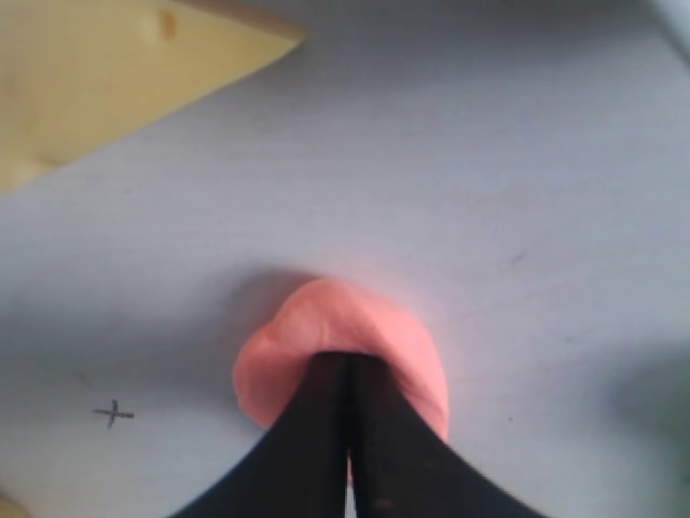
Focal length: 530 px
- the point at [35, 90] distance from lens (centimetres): 7.3
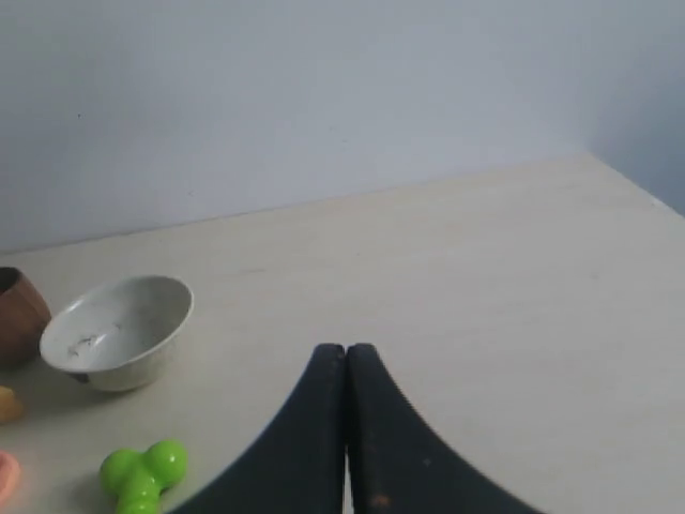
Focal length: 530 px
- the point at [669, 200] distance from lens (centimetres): 80.1
